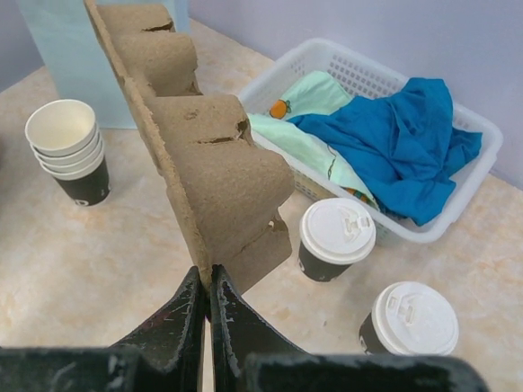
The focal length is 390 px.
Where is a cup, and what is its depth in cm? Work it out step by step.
Pixel: (337, 228)
Opposite edges: (311, 206), (350, 264)
Size in pixels = sqrt((350 - 311)**2 + (264 - 206)**2) = 70 px
Actual size ~ 8.5 cm
Depth = focal length * actual size / size in pixels = 390 * 8.5 / 70 = 47.4 cm
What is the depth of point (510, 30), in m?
0.509
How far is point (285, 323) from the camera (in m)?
0.529
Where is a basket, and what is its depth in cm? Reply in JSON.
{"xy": [368, 80], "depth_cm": 65.9}
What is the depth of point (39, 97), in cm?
74.7
